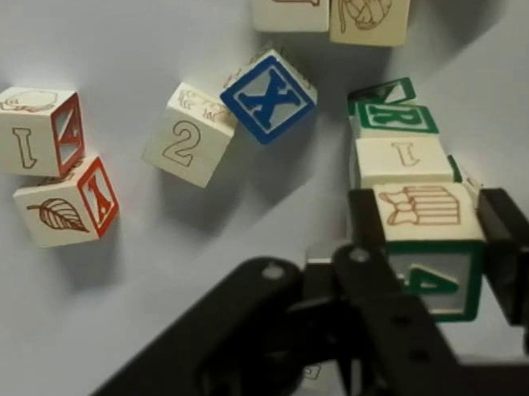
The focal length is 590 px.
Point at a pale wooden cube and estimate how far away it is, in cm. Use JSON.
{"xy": [67, 206], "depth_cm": 26.1}
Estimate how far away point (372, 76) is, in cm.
26.8
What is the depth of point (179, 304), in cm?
32.5
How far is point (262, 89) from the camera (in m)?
0.238
